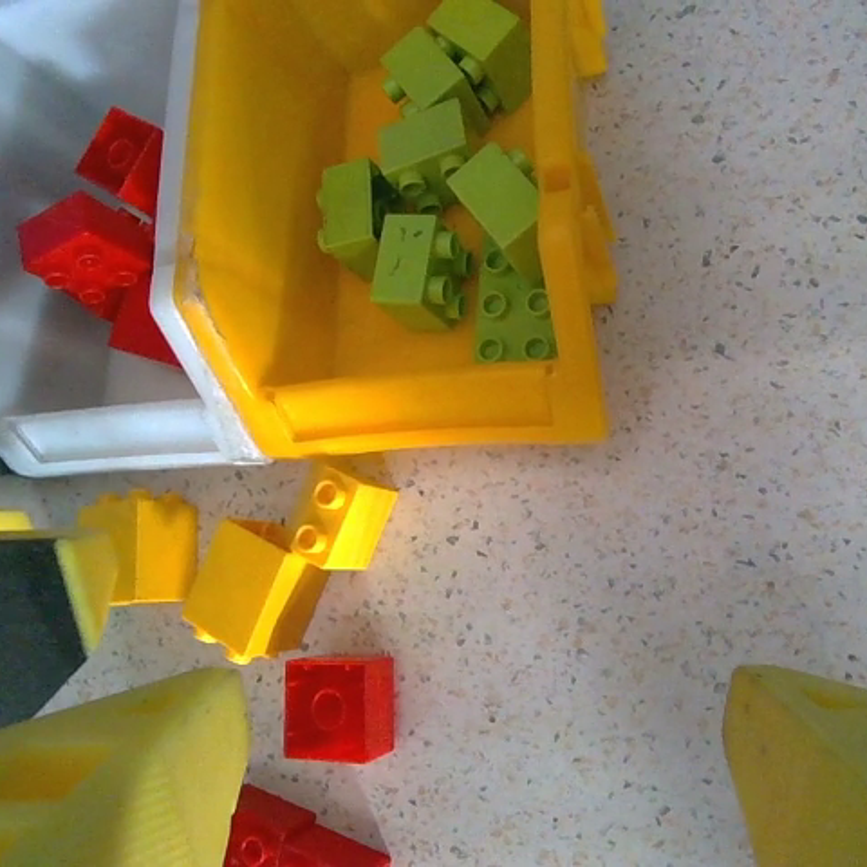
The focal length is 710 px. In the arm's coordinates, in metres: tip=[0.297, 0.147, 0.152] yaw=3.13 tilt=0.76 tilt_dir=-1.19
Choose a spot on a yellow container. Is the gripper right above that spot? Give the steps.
Yellow container: pixel (436, 407)
Spot straight below the gripper: (638, 645)
Offset right in the picture ≈ -0.052 m
Offset up in the picture ≈ 0.072 m
Picture right, in the arm's axes = (cos(yaw), sin(yaw)) = (cos(3.13), sin(3.13)) = (-1.000, 0.012)
Picture up, in the arm's axes = (-sin(yaw), cos(yaw)) = (-0.012, -1.000)
Move = offset right · picture right + offset up · picture up = -0.052 · (-1.000, 0.012) + 0.072 · (-0.012, -1.000) = (0.051, -0.073) m
New position = tip + move = (0.297, 0.147) + (0.051, -0.073) = (0.348, 0.074) m
Length of the move = √(0.051² + (-0.073)²) = 0.089 m
Lined up (within 0.02 m)? 0.089 ≥ 0.02, so no
